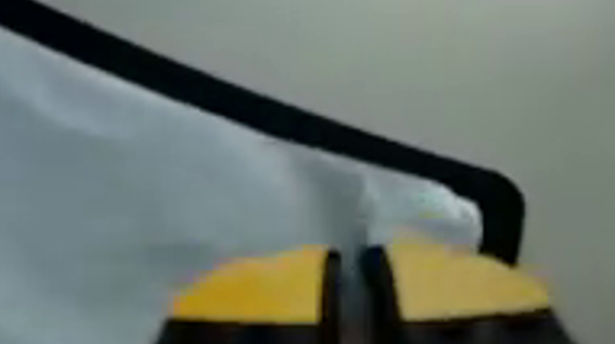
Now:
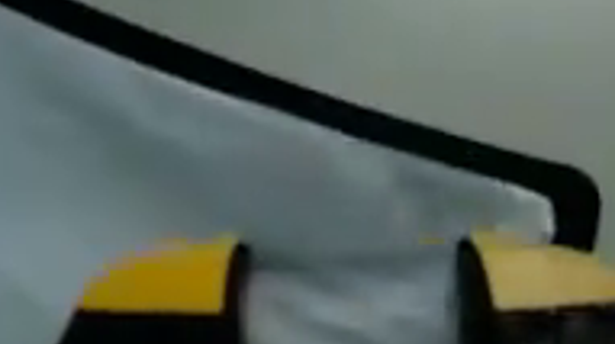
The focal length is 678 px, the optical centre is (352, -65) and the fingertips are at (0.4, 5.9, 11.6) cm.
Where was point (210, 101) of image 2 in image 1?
[114, 89]
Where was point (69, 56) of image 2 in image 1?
out of view
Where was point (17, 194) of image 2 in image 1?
out of view
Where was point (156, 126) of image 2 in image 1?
[57, 115]
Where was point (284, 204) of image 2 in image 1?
[195, 197]
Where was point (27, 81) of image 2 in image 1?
out of view
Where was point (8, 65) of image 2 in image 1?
out of view
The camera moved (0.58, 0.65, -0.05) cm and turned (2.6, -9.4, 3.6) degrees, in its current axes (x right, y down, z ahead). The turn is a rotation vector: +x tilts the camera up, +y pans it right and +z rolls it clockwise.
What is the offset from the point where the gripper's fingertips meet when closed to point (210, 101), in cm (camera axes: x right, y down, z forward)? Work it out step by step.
Same point in image 1: (114, 89)
Lens distortion: too large to triangulate
Depth by eye ≈ 15.4 cm
Right of the camera = (x − centre x) × depth / focal length = (210 − 352) × 15.4 / 678 = -3.2 cm
Down from the camera = (y − centre y) × depth / focal length = (101 − (-65)) × 15.4 / 678 = 3.8 cm
Offset = (right, down, depth) − fingertips = (-3.2, 3.8, 15.4) − (0.4, 5.9, 11.6) = (-3.6, -2.1, 3.8) cm
If I closed now, would that point be between the fingertips? no
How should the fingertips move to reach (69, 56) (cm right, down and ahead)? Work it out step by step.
Same point in image 1: out of view, so can't triangulate
Depth by eye ≈ 16.5 cm
Right of the camera ≈ -7.4 cm
Down from the camera ≈ 3.2 cm
Offset = (right, down, depth) − fingertips = (-7.4, 3.2, 16.5) − (0.4, 5.9, 11.6) = (-7.8, -2.7, 4.9) cm
If I closed now, would that point be between the fingertips? no
